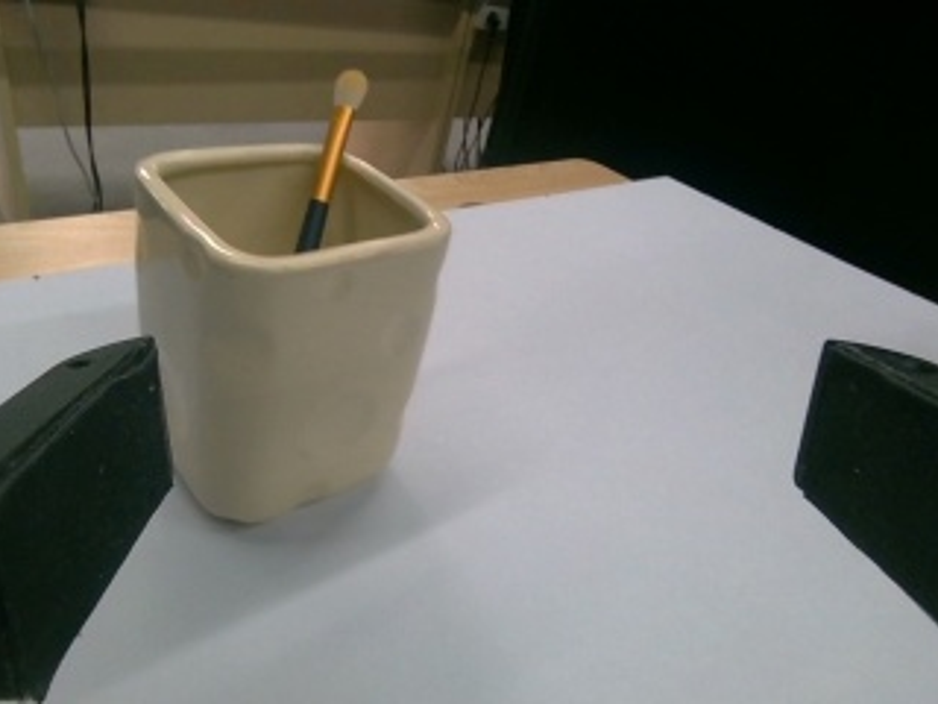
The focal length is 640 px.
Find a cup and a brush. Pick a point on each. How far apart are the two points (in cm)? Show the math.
Cup: at (285, 338), depth ≈ 17.5 cm
Brush: at (332, 162), depth ≈ 23.4 cm
Gap across the image ≈ 6.6 cm
Depth gap = 23.4 − 17.5 = 5.9 cm
Distance = √(gap across the image² + depth gap²) = √(6.6² + 5.9²) = 8.9 cm
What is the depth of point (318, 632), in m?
0.202
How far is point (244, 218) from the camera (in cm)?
23.2
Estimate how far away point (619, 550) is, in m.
0.253
